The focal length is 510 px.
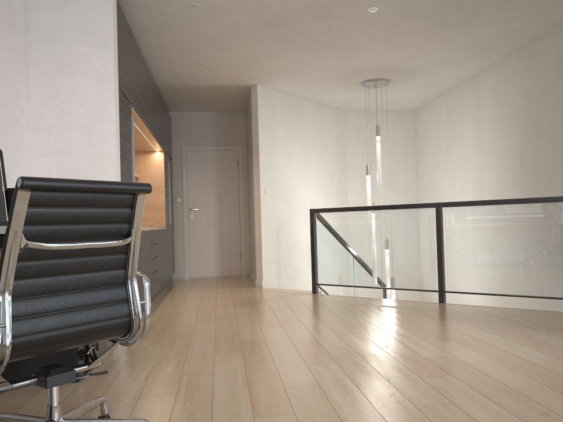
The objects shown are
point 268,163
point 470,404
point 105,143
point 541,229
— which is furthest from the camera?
point 268,163

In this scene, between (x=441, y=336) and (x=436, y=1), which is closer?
(x=441, y=336)

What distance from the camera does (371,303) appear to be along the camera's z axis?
5162 millimetres

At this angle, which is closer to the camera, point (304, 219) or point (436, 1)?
point (436, 1)

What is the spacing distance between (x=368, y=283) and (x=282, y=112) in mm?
2893

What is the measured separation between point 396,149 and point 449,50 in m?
3.11

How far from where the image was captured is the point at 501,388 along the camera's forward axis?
2.48m

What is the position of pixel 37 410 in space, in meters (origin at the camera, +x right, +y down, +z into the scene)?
(-1.13, 0.93, 2.37)

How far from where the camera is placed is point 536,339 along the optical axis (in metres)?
3.46

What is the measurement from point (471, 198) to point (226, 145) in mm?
3862

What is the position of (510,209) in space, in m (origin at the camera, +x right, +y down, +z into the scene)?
(2.11, -0.02, 4.71)

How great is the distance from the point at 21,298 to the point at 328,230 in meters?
4.55

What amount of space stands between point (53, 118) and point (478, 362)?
3.23m

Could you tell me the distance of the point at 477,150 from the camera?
6.70 metres

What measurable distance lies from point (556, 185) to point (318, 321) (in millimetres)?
2857

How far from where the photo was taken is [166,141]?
736 cm

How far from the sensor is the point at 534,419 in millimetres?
2093

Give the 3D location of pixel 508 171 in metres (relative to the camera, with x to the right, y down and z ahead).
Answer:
(2.66, -0.46, 5.98)

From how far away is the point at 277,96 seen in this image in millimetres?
7177

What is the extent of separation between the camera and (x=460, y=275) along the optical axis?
4.99 meters

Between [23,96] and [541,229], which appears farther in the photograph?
[541,229]

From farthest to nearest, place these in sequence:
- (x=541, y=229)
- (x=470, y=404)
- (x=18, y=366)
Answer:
1. (x=541, y=229)
2. (x=18, y=366)
3. (x=470, y=404)

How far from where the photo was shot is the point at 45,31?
365 centimetres
